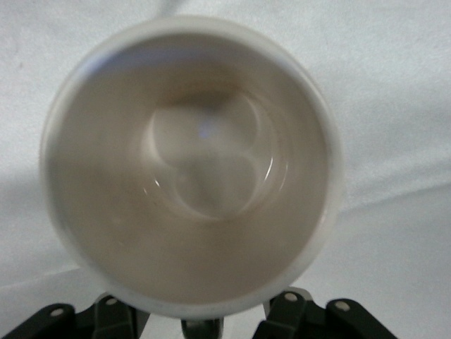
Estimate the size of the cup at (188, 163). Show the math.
True span ≈ 18.2 cm
Edge pixels: (84, 59), (299, 274)
Span in the image = √((299 - 84)² + (274 - 59)²) = 304 px
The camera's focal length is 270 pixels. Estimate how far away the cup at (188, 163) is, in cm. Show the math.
Depth = focal length · true span / span in the image = 270 · 18.2 / 304 = 16.2 cm
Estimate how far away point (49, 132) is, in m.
0.100
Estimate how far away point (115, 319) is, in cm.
9.7
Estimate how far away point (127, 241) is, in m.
0.120
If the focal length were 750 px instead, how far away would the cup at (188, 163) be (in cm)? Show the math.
Depth = focal length · true span / span in the image = 750 · 18.2 / 304 = 44.9 cm
